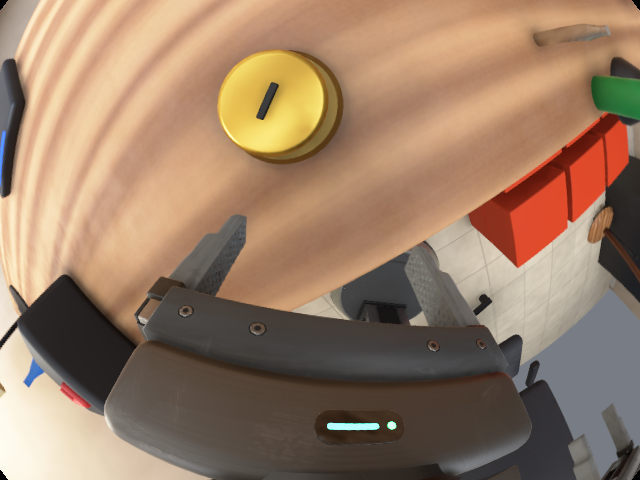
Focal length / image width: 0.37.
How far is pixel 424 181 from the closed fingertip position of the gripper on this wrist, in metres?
0.087

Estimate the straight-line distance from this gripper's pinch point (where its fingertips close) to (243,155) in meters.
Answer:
0.089

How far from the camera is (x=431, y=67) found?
4.84 inches

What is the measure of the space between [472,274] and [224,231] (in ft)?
5.215

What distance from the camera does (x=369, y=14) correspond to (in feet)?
0.351

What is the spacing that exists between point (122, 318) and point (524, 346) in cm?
325.3

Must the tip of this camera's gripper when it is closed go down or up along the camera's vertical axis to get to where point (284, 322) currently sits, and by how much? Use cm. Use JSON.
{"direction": "down", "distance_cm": 1.9}

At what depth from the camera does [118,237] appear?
0.193 meters

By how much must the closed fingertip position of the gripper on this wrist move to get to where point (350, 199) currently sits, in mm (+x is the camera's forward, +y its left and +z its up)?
(20, -16, 33)

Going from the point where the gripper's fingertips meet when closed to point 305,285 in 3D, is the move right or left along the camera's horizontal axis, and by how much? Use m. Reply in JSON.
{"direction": "left", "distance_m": 0.020}

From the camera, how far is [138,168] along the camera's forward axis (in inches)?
6.28

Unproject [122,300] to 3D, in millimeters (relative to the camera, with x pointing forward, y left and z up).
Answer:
(240, 272, -83)

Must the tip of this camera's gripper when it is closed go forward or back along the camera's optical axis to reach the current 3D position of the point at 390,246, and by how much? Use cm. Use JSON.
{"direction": "forward", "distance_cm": 3.8}

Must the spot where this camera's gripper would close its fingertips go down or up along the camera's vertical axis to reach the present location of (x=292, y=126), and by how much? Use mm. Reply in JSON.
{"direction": "up", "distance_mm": 60}

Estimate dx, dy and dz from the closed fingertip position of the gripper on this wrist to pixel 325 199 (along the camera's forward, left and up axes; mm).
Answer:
(21, 3, 33)

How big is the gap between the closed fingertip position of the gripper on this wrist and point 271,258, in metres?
0.068

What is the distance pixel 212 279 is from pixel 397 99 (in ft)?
0.516

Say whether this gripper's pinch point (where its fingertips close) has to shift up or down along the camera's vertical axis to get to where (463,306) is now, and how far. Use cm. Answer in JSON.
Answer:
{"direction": "down", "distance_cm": 3.0}

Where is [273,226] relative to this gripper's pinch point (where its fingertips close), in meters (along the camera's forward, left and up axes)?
(0.032, 0.043, 0.013)

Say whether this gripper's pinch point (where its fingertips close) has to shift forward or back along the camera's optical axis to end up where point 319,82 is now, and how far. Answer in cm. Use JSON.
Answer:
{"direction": "back", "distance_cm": 5.4}
